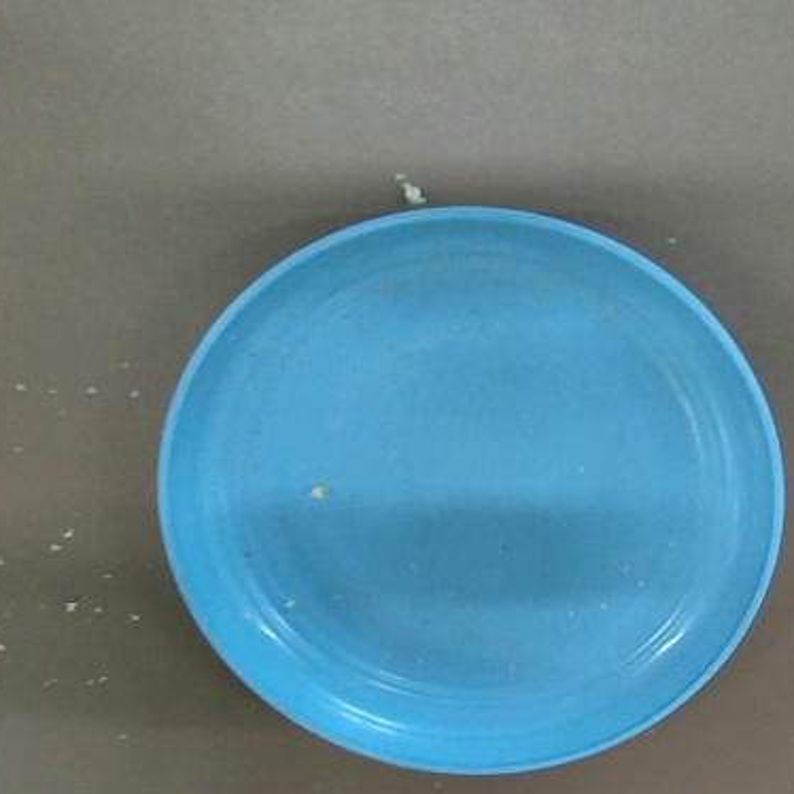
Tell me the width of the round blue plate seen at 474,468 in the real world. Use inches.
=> Best guess: 7.6 inches.
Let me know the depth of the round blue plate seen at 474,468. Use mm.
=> It's 276 millimeters away.
